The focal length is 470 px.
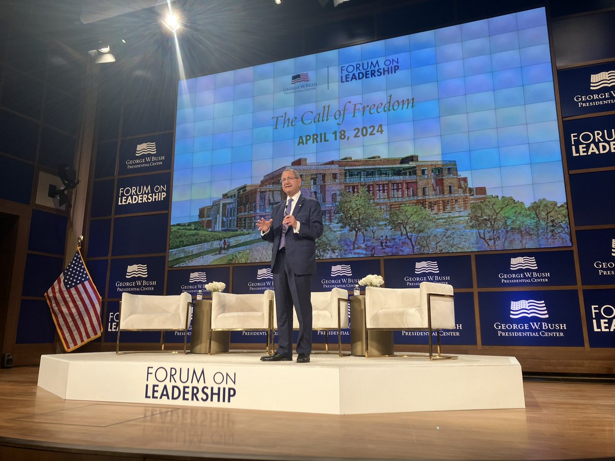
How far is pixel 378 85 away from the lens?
7180mm

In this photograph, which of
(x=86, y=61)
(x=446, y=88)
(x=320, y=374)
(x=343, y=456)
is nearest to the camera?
(x=343, y=456)

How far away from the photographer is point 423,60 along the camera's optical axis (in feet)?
22.9

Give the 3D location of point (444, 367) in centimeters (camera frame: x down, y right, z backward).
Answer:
(95, 95, -326)

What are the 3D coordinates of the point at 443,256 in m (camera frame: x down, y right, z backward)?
(0.35, 1.86, -6.43)

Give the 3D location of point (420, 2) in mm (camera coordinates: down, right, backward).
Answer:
(-3539, 1751, -7281)

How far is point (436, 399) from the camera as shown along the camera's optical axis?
3.21 metres

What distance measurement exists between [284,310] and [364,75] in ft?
16.3

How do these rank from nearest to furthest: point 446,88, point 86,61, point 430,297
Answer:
point 430,297 → point 446,88 → point 86,61

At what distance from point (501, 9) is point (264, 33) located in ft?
12.4

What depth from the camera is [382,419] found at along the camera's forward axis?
282cm

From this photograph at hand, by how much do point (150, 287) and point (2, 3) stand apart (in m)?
4.95

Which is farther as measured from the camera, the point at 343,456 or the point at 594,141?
the point at 594,141

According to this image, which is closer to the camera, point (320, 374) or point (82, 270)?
point (320, 374)

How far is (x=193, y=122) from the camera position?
818 centimetres

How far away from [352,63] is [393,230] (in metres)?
2.77

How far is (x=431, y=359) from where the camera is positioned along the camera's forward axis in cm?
393

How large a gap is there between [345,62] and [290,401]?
582cm

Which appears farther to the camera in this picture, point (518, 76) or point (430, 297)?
point (518, 76)

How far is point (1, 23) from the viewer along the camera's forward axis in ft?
24.2

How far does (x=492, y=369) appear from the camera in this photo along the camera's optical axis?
3346mm

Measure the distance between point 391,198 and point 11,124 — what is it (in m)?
6.05

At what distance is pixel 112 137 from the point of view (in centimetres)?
882
